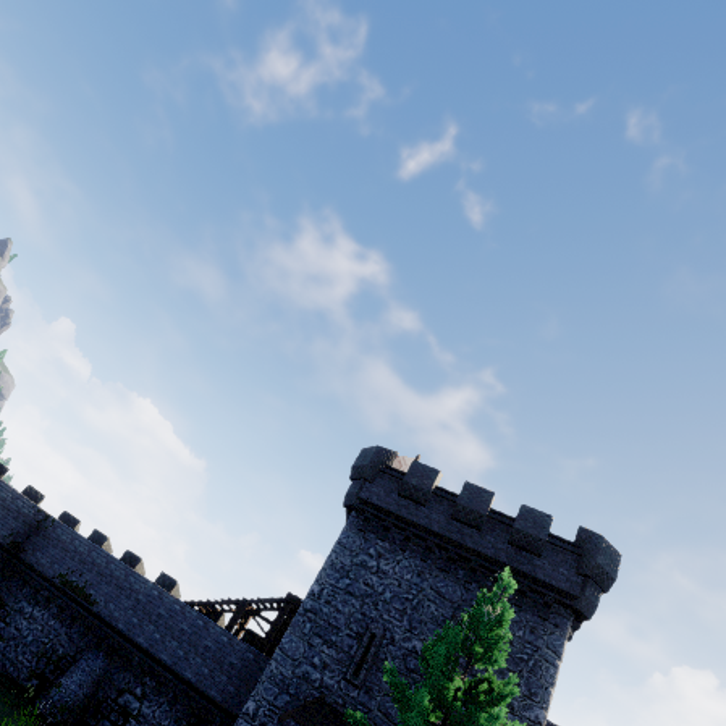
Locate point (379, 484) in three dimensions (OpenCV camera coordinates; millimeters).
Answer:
(660, 5859, 24662)

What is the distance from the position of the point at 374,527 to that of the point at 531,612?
7.11 m

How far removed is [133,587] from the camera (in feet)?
83.3

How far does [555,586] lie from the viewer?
21230 mm

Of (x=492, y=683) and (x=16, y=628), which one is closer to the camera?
(x=492, y=683)

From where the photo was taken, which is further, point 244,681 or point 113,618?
point 113,618

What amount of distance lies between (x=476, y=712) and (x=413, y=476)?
12586 millimetres

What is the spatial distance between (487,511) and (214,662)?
14250mm

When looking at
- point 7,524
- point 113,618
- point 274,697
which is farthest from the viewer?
point 7,524

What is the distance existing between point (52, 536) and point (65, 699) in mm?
8971

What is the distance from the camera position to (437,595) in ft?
71.1

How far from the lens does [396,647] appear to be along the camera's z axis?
804 inches

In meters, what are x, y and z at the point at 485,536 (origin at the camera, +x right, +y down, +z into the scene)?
(5.19, 7.56, 22.77)

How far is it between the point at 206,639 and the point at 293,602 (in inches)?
174

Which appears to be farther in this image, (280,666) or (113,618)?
(113,618)

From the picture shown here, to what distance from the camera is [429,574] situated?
22.2 m

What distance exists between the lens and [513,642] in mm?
20399

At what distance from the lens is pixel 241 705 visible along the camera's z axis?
71.6 ft

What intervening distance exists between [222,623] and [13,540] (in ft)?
41.3

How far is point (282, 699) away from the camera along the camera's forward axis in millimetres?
19345

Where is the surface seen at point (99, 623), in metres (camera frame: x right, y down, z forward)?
(-13.20, 13.07, 24.40)

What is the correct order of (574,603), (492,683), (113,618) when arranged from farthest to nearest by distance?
(113,618) > (574,603) > (492,683)

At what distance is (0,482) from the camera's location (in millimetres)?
27404
